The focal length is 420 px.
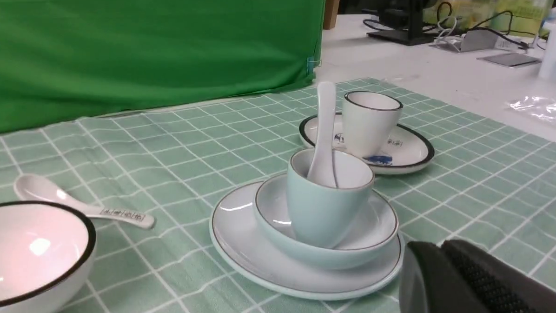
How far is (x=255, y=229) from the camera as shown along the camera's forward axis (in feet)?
1.325

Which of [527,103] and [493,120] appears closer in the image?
[493,120]

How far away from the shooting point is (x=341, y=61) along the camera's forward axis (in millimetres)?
1116

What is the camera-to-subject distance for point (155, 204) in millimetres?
428

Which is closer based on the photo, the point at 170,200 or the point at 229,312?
the point at 229,312

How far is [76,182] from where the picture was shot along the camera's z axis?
44.6 cm

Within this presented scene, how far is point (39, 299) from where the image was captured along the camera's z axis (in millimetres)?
245

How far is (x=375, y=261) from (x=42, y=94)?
46.7 cm

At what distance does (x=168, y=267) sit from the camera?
0.350 m

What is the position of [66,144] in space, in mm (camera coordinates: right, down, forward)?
(-260, -14, 517)

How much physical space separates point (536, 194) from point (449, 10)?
146.5cm

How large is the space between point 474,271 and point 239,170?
0.431 metres

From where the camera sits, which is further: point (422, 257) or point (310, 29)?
point (310, 29)

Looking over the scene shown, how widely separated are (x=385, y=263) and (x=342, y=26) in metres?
1.391

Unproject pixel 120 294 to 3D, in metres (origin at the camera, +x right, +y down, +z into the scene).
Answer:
(-0.120, 0.105, 0.317)

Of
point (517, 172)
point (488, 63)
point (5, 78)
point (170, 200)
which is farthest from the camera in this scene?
point (488, 63)

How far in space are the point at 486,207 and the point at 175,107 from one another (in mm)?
472

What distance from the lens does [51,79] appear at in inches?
21.66

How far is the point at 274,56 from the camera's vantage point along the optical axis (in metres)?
0.794

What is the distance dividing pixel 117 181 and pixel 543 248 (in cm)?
45.9

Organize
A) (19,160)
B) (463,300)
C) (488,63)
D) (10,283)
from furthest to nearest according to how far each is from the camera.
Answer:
(488,63), (19,160), (10,283), (463,300)

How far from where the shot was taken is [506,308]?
8.6 cm

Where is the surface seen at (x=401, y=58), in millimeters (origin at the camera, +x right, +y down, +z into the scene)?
(361, -286, 1239)
